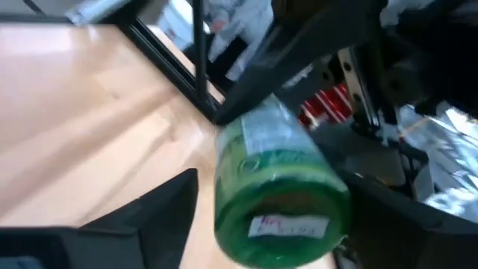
<question>Quick sanity check: is the bottle closer than 8 centimeters to the end effector tips? Write 1 for yes and 0 for no.</question>
<answer>1</answer>
